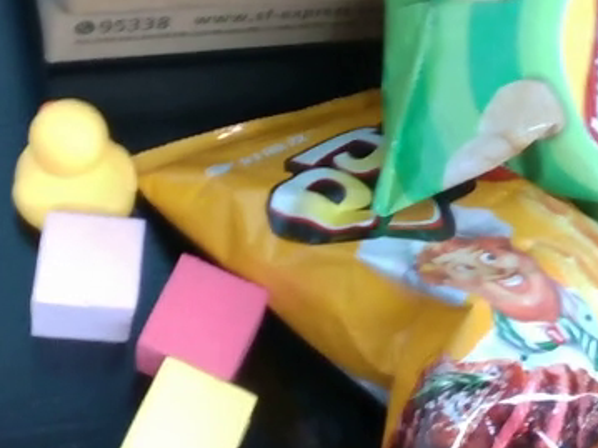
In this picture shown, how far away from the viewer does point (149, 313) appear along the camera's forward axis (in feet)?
1.310

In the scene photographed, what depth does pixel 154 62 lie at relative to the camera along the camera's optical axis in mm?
463

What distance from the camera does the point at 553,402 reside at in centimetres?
29.9

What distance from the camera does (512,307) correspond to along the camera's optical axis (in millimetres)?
307

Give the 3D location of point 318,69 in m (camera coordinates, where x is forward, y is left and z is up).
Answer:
(0.484, -0.010, 0.075)

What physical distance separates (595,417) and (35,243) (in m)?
0.226

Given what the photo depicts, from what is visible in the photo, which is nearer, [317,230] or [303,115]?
[317,230]

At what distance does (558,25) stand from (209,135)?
0.156m

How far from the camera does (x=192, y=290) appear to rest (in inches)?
14.63

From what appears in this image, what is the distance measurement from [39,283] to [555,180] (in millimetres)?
195

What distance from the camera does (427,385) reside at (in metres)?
0.299

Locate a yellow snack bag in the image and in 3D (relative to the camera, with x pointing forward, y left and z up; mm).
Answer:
[503,363], at (297, -60, -41)

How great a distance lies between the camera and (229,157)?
1.346ft

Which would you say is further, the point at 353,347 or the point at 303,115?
the point at 303,115

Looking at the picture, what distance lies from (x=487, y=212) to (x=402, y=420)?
0.278 ft

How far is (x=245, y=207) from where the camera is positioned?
37.4cm

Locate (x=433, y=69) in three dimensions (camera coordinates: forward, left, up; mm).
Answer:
(357, -48, 55)
